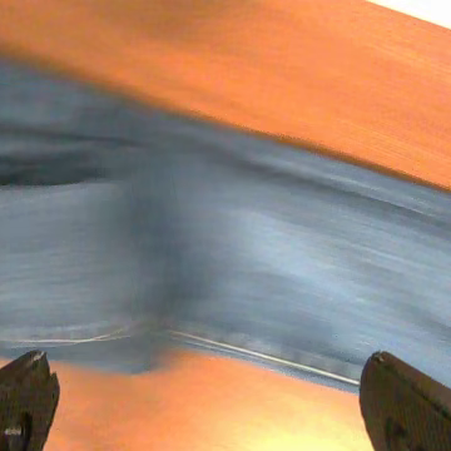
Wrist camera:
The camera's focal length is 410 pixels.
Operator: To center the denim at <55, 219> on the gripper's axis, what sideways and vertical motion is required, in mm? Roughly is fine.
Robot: left: 116 mm; down: 53 mm
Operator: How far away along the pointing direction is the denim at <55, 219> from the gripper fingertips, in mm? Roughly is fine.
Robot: about 208 mm
